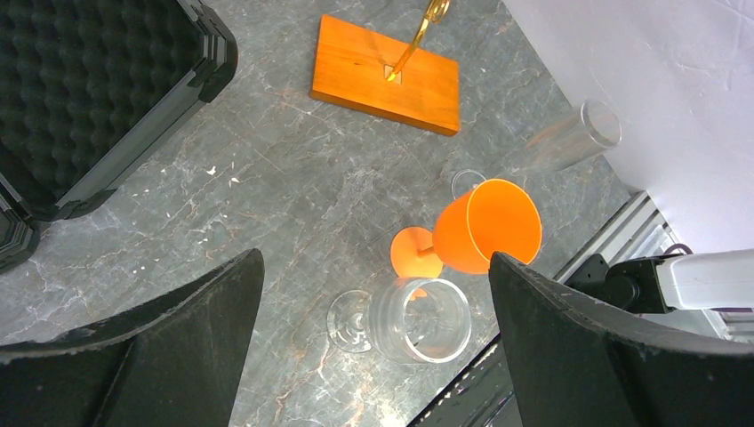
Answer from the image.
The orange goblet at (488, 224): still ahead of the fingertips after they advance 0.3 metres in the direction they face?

No

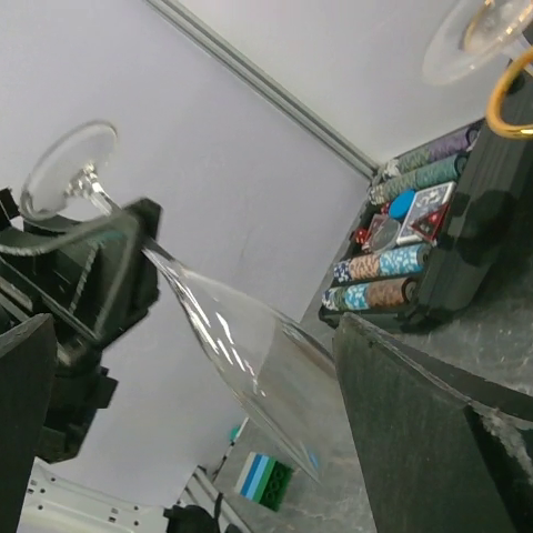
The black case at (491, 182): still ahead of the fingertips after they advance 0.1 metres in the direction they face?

Yes

